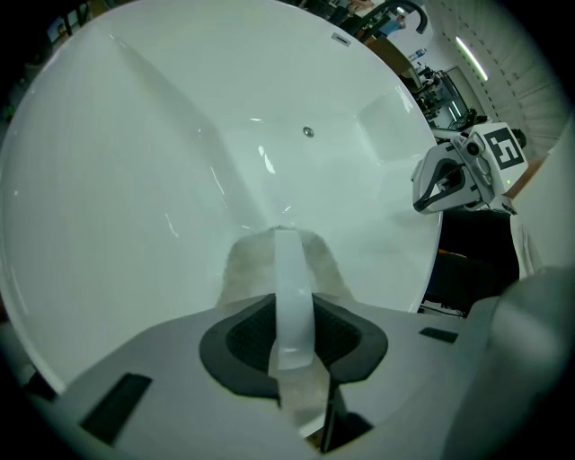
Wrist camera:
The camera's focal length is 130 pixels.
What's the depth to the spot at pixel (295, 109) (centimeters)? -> approximately 49.8 centimeters
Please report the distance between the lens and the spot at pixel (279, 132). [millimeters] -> approximately 515 millimeters
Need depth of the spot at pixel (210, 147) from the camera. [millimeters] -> approximately 367 millimeters
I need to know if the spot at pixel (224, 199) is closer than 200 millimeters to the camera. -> no
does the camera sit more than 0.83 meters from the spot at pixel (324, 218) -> no
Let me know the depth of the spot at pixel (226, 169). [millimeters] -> approximately 403 millimeters
